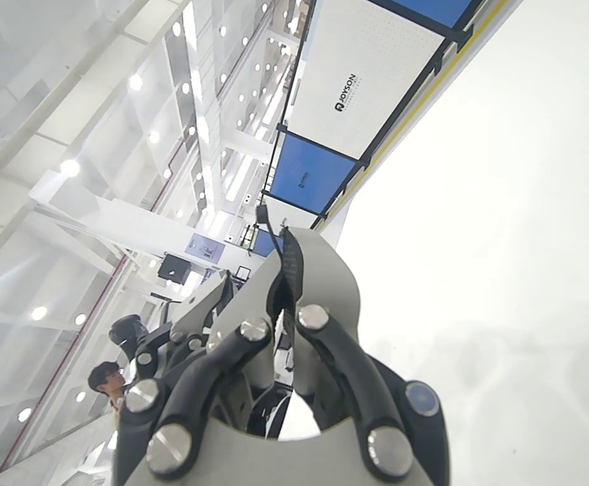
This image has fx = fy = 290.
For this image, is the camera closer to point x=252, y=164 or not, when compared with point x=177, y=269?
No.
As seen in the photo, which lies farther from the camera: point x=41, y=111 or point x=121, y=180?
point x=121, y=180
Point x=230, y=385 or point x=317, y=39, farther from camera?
point x=317, y=39
